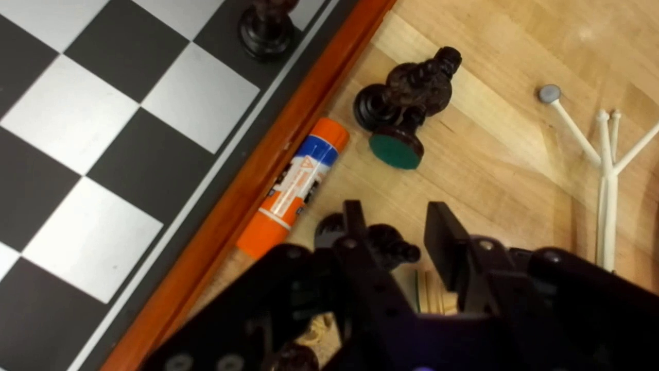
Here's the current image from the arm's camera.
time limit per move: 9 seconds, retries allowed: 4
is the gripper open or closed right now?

the gripper is open, with a gap between its two fingers.

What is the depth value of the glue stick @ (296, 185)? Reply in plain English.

About 19 centimeters.

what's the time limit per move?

9 seconds

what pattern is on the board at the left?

black and white checkered squares

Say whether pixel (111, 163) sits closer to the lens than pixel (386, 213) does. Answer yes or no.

yes

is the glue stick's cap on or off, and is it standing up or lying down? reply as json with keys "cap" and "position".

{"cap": "on", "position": "lying down"}

